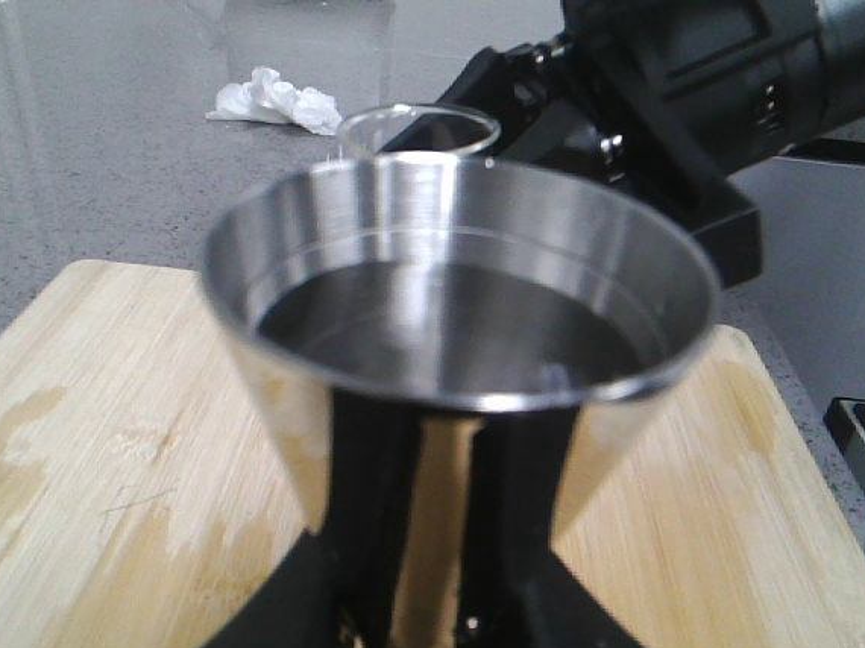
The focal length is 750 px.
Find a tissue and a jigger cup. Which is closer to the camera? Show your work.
Tissue: pixel (270, 99), depth ≈ 48.9 cm
Jigger cup: pixel (459, 333), depth ≈ 9.2 cm
Comparison: 9.2 < 48.9
Closer: jigger cup
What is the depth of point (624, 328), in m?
0.082
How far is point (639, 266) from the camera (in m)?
0.079
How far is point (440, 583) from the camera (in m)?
0.071
